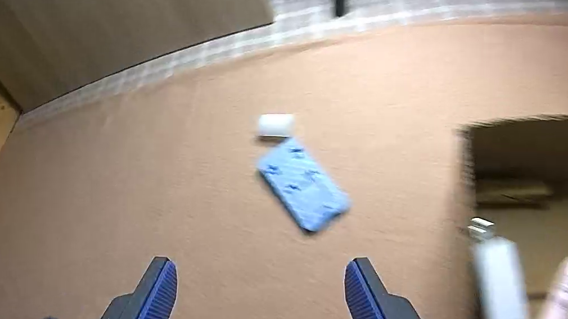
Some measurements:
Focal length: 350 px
**Question:** Printed on a clear overhead transparency and flipped over, which side of the pack would the white bottle near (499, 290) show up on, left or right?
a) right
b) left
**Answer:** b)

**Question:** If a sideways scanning beam hits the roll after the white bottle near (499, 290), is it travelling toward the right or left?
a) right
b) left
**Answer:** b)

**Question:** A scanner reads this picture one horizontal line at a time, beginning with the top line. Which of the roll or the white bottle near (499, 290) does it reach first?
a) the roll
b) the white bottle
**Answer:** a)

**Question:** A rope from the camera is just long enough to reach the white bottle near (499, 290). Would it reach the roll too?
a) no
b) yes
**Answer:** a)

